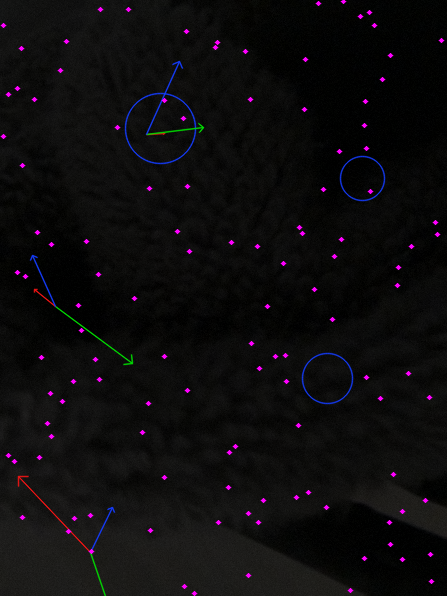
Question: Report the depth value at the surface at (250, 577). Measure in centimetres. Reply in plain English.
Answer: 57.3 centimetres or so.

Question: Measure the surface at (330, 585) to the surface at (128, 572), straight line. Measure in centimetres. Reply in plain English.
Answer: They're about 18.4 centimetres apart.

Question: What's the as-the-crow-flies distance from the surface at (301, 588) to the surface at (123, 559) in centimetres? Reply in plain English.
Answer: ~16.2 centimetres

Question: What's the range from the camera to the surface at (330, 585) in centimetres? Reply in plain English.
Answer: The camera is 58.4 centimetres from the surface at (330, 585).

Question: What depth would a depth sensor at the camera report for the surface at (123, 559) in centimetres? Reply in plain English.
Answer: Its depth is about 55.4 centimetres.

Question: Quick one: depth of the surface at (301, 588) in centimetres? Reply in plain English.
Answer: Looks like 57.7 centimetres.

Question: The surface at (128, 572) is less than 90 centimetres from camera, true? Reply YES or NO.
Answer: YES

